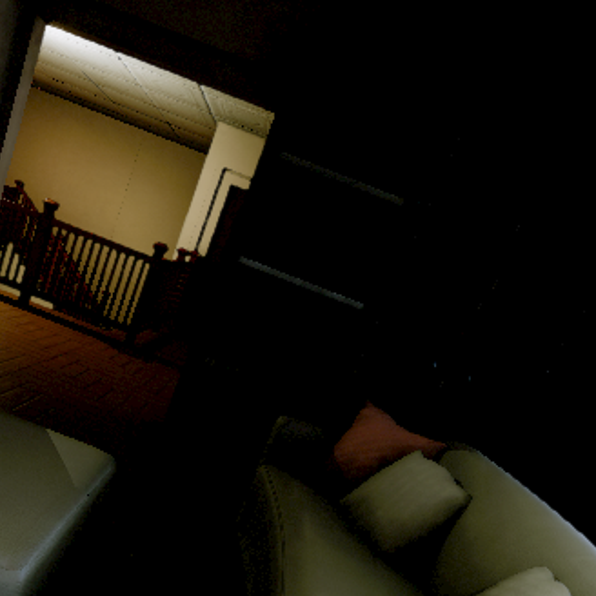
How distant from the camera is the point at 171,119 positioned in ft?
31.3

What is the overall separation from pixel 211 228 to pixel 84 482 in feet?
22.4

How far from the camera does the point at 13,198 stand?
10325 mm

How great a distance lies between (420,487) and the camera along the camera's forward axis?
2.04 metres

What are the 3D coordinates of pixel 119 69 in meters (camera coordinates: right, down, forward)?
(-2.25, -2.75, 7.63)

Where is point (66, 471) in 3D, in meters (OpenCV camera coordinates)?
(-0.78, 0.58, 1.81)

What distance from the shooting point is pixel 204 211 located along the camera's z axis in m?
8.41

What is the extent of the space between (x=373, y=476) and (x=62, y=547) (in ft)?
3.92

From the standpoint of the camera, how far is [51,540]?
1447 mm

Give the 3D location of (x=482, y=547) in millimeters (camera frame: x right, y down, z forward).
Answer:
(548, 747, 1704)

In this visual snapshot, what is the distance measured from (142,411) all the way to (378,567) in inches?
100

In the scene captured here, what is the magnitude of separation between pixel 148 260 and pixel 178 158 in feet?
21.1

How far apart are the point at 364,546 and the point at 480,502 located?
1.36 feet

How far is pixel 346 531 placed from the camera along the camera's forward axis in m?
2.03

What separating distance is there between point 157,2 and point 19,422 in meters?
2.63

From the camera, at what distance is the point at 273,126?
368 centimetres

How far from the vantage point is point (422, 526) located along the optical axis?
1925mm

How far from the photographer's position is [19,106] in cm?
370
